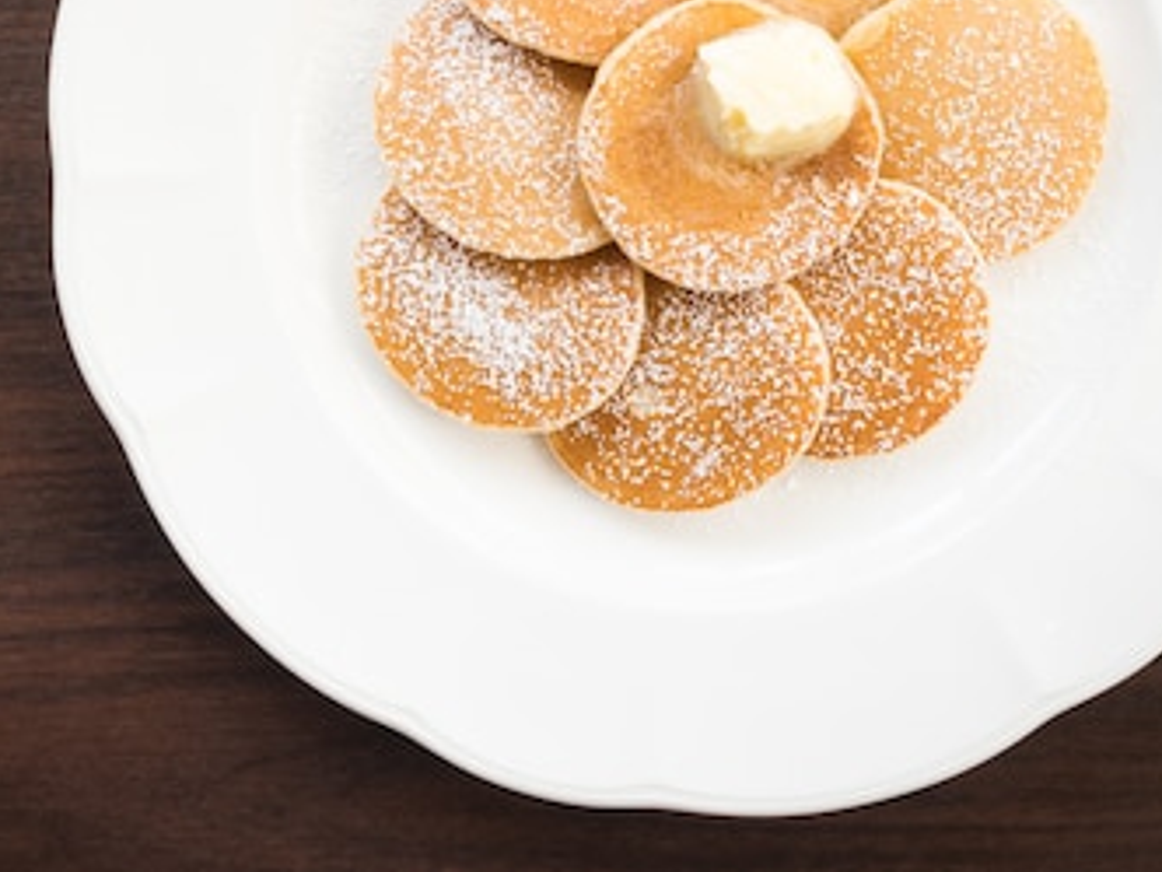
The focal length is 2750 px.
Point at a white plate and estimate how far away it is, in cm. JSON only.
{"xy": [1090, 320], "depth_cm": 59.0}
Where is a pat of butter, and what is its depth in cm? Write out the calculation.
Position in the image: (775, 92)
Edge pixels: (691, 85), (855, 96)
Size in pixels = √((855 - 691)² + (96 - 85)²) = 164 px
Real size ≈ 3.3 cm
Depth = focal length × real size / size in pixels = 2750 × 3.3 / 164 = 55.3 cm
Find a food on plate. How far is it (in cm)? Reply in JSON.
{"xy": [712, 145], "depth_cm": 56.0}
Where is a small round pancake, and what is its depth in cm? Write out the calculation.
Position in the image: (705, 180)
Edge pixels: (600, 75), (824, 257)
Size in pixels = √((824 - 600)² + (257 - 75)²) = 289 px
Real size ≈ 5.9 cm
Depth = focal length × real size / size in pixels = 2750 × 5.9 / 289 = 56.1 cm
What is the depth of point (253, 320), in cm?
58.4
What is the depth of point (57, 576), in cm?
59.7
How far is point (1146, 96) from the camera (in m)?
0.586
